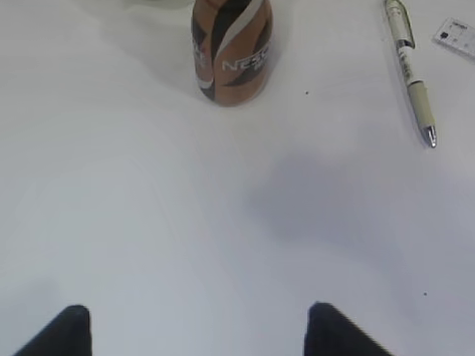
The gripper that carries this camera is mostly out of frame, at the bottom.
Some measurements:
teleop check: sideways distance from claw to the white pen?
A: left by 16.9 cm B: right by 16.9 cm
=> B
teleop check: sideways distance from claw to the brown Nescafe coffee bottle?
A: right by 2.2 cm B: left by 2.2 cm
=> A
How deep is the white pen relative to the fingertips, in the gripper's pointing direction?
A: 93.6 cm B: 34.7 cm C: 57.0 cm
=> B
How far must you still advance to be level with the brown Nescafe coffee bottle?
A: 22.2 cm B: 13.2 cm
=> A
